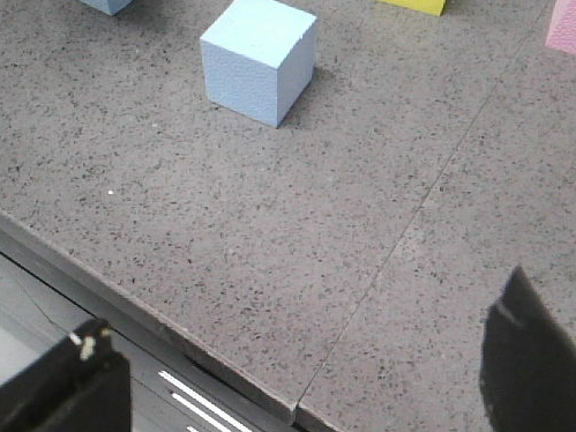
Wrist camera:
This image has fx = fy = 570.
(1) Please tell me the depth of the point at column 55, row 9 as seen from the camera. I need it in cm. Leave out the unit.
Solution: 47.3
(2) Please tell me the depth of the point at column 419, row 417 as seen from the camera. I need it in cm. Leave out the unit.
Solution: 30.8
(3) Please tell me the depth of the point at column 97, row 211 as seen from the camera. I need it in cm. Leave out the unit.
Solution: 36.9
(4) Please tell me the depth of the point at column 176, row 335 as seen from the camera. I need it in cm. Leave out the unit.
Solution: 33.6
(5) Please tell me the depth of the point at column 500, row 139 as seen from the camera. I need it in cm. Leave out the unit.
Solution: 41.5
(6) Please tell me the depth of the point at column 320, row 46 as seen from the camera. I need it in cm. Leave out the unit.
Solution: 46.0
